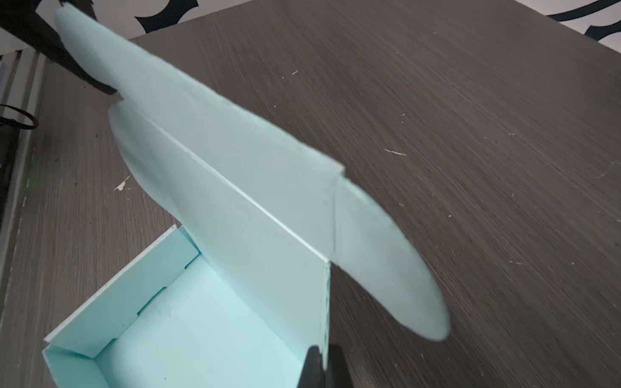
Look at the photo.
Which is nearer to the camera, would you say: the point at (296,93) or the point at (486,212)?
=> The point at (486,212)
Which is nearer to the camera, would you say: the point at (526,182) or the point at (494,90)?
=> The point at (526,182)
Which is nearer to the camera, would you say: the point at (236,220) or the point at (439,311)?
=> The point at (439,311)
